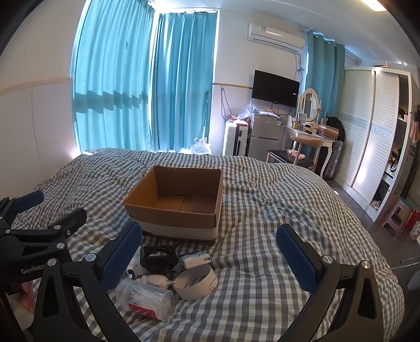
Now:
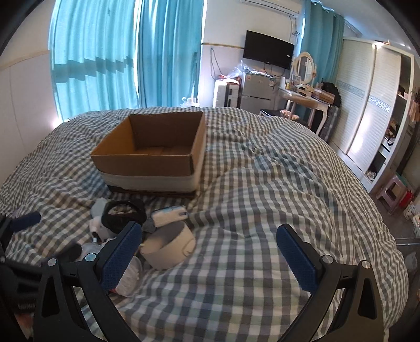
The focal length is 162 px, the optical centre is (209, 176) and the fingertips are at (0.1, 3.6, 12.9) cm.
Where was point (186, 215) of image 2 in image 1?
[210, 260]
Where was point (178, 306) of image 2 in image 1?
[209, 324]
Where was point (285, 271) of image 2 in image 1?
[284, 299]
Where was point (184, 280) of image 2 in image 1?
[212, 307]
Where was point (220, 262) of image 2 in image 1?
[238, 294]
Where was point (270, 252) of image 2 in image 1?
[274, 287]
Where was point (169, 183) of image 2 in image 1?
[193, 233]
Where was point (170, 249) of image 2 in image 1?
[199, 286]
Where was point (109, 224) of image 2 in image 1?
[146, 264]
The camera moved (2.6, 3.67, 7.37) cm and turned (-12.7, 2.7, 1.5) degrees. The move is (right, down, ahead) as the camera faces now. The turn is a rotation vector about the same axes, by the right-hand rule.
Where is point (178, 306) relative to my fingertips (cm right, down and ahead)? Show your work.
Same point in image 1: (209, 324)
Lens distortion: too large to triangulate
Estimated depth ≈ 11.5 cm
Right of the camera ≈ -3.0 cm
Down from the camera ≈ 12.3 cm
From the fingertips = (right, down, depth) - fingertips = (-3.0, 12.3, 11.5) - (0.1, 3.6, 12.9) = (-3.1, 8.7, -1.4) cm
Between the fingers? no
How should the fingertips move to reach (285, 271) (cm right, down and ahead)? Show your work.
Same point in image 1: (284, 299)
Lens distortion: too large to triangulate
Estimated depth ≈ 13.1 cm
Right of the camera ≈ 7.7 cm
Down from the camera ≈ 9.6 cm
From the fingertips = (right, down, depth) - fingertips = (7.7, 9.6, 13.1) - (0.1, 3.6, 12.9) = (7.6, 6.0, 0.2) cm
Between the fingers? no
